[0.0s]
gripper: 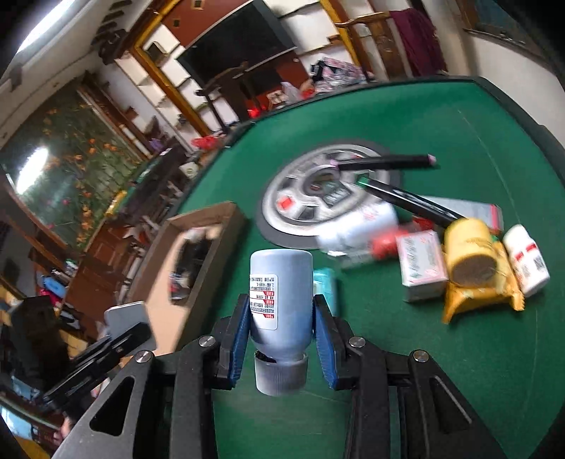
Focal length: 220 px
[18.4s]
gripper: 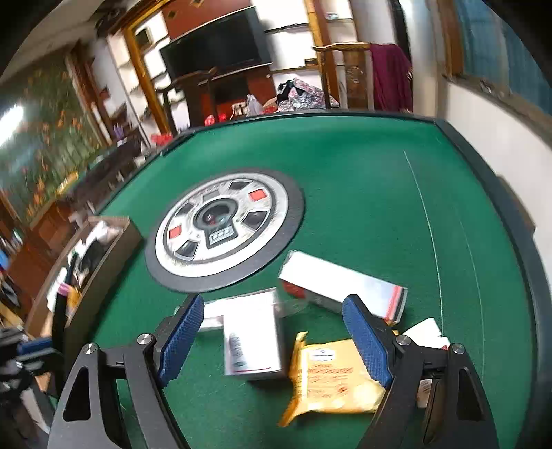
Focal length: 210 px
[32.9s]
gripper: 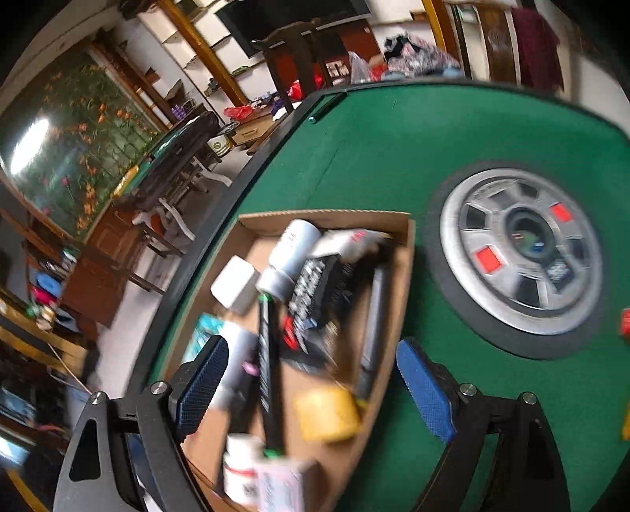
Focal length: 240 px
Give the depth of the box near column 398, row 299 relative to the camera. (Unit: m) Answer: Its depth is about 0.170 m.
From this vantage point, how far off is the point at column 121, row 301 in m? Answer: The camera is 2.085 m from the point at column 121, row 301.
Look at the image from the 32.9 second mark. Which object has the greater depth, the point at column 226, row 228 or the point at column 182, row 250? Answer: The point at column 182, row 250 is deeper.
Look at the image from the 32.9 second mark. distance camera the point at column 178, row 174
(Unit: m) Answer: Roughly 1.310 m from the viewpoint.
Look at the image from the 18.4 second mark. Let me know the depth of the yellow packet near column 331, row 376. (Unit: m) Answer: The yellow packet near column 331, row 376 sits about 0.101 m away.
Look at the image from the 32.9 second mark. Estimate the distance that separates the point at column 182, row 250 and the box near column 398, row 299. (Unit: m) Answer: Estimated: 2.036 m.
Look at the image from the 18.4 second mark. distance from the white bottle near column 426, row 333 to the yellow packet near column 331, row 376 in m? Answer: The distance is about 0.065 m.
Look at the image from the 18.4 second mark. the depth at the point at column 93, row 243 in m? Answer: Close to 0.229 m.
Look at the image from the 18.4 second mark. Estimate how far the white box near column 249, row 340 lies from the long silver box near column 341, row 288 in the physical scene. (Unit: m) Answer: The distance is about 0.070 m.
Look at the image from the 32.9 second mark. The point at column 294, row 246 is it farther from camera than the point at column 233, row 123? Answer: no
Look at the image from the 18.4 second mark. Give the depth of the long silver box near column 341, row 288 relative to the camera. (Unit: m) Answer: The depth is 0.139 m.
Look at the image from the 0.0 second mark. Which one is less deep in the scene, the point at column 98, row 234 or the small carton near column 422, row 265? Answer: The small carton near column 422, row 265 is closer to the camera.
